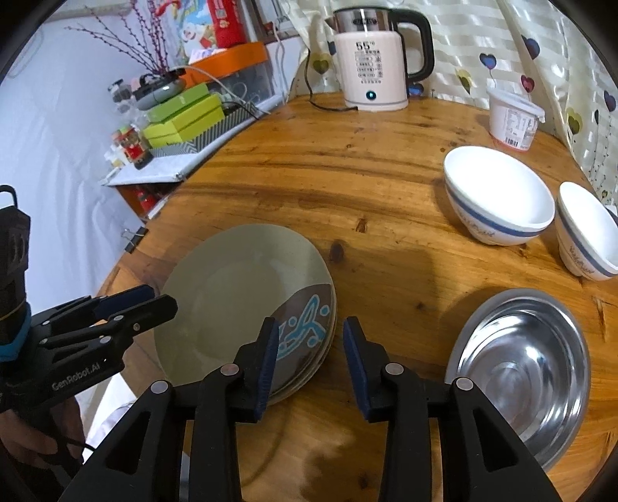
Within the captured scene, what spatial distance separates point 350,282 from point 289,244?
57 millimetres

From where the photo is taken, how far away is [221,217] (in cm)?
28.2

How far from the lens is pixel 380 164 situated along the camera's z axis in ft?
0.912

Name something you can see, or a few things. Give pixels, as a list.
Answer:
- white tub (514, 118)
- steel bowl (522, 367)

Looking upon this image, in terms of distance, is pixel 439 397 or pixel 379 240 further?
pixel 379 240

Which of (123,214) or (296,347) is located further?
(123,214)

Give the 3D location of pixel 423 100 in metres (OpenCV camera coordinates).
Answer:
(0.278, -0.391, 0.425)

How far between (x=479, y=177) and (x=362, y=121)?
27.4 centimetres

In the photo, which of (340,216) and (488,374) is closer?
(488,374)

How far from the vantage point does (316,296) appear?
6.04 inches

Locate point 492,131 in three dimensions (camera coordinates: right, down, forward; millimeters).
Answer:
(332, -237, 281)

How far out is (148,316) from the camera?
132 mm

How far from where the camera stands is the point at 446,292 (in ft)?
0.538

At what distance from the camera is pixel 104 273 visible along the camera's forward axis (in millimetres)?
837

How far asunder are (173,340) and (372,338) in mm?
152

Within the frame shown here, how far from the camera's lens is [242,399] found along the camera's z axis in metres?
0.065

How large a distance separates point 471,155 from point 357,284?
167 millimetres

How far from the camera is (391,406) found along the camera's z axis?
0.213 ft
